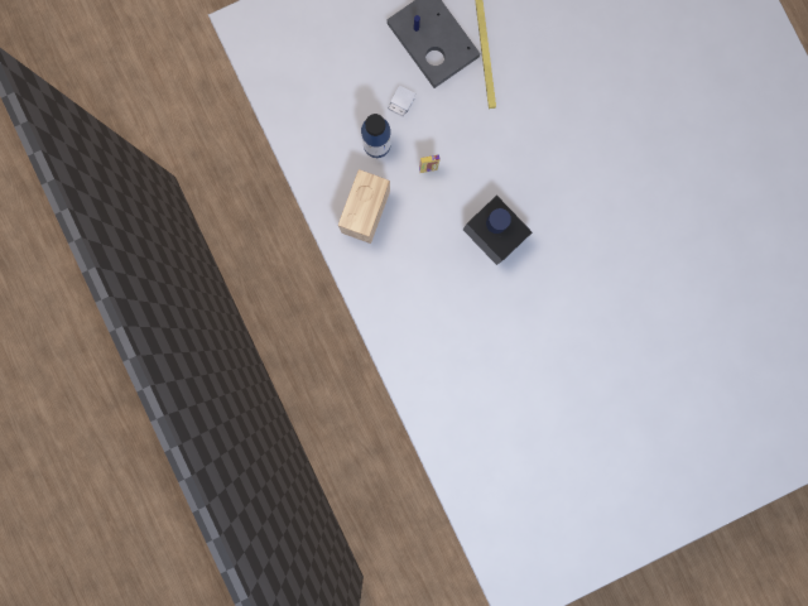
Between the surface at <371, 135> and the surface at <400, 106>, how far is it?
11.9 centimeters
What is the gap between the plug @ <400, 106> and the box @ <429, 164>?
8.8 centimeters
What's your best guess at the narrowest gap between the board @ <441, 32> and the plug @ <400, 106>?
3.2 centimeters
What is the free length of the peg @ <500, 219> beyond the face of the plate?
3.6 centimeters
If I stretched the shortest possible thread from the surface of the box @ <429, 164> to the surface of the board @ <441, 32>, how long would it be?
12.8 centimeters
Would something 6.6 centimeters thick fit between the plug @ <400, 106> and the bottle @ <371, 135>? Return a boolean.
false
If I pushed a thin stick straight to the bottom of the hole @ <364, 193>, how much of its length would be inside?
0.5 centimeters
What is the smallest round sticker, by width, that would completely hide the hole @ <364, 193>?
2.5 centimeters
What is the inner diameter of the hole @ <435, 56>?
3.2 centimeters
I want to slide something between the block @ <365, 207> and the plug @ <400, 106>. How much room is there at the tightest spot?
12.3 centimeters
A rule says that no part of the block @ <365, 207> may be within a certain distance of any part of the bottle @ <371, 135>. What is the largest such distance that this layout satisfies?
4.3 centimeters
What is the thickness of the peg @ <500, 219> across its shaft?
3.2 centimeters
